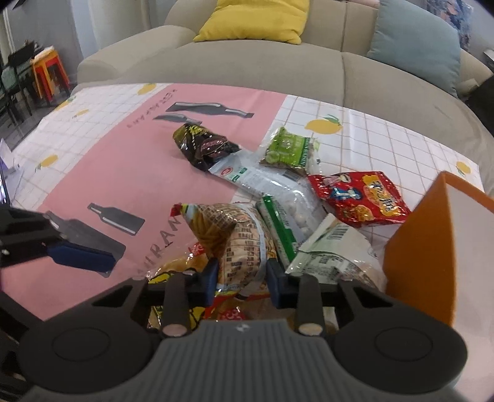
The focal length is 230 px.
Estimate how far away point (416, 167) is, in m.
0.303
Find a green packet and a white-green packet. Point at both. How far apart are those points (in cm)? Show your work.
Green packet: pixel (286, 148), depth ≈ 26.6 cm
White-green packet: pixel (262, 179), depth ≈ 26.9 cm
Gap across the image ≈ 4.7 cm
Depth gap = 26.9 − 26.6 = 0.3 cm
Straight-line distance = √(gap across the image² + depth gap²) = √(4.7² + 0.3²) = 4.7 cm
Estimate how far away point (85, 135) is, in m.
0.380
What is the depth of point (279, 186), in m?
0.263
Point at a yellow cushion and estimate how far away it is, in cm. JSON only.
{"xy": [256, 18], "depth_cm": 67.9}
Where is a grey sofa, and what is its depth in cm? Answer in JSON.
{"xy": [247, 64], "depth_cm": 54.6}
